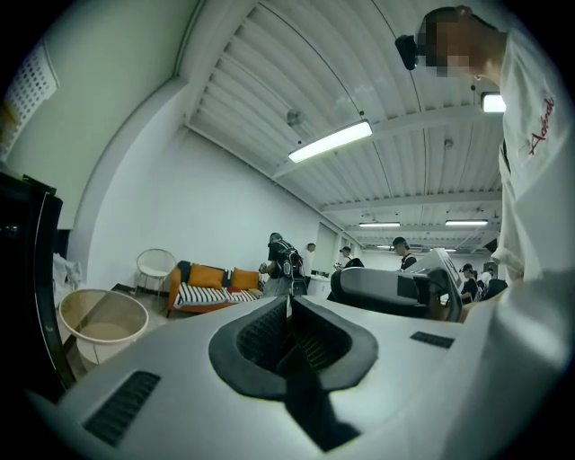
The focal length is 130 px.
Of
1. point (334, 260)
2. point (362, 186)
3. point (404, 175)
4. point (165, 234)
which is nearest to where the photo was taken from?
point (165, 234)

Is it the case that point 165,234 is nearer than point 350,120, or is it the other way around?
point 350,120

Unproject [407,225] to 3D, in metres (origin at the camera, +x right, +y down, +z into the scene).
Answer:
(3.973, -0.072, 3.713)

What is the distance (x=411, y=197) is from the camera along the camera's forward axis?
2.364 meters

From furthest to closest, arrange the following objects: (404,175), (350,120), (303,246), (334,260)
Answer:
1. (334,260)
2. (303,246)
3. (404,175)
4. (350,120)

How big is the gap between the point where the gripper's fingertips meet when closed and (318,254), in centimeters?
443.9

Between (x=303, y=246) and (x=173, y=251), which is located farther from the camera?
(x=303, y=246)

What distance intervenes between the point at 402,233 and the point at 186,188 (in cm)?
631.5

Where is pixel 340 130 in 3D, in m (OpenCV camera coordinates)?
(0.583, -1.100, 1.282)

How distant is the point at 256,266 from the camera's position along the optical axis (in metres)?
2.689

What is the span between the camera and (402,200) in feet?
8.271

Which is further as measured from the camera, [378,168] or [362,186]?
[362,186]

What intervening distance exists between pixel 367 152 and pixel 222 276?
122.91 inches

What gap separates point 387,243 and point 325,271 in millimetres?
2798

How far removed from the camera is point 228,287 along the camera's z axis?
2.066 metres

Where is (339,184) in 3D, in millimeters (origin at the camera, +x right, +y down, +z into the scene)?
(1132, -987, 2892)

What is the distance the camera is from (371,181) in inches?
96.42

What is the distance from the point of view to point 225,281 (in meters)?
2.091

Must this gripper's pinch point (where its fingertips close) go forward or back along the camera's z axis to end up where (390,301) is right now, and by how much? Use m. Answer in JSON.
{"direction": "back", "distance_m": 0.019}

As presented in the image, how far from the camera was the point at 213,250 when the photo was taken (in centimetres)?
215.5

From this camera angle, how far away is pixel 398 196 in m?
2.578

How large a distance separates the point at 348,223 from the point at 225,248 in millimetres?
4336

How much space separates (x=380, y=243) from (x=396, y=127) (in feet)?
15.700

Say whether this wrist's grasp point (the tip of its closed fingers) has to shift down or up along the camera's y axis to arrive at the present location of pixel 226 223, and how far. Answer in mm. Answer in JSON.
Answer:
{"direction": "up", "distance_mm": 142}

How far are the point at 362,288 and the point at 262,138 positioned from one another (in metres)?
2.633

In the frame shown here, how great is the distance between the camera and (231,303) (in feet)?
5.407

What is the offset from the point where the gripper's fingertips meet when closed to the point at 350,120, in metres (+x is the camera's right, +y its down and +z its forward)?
(0.807, -1.476, 1.316)
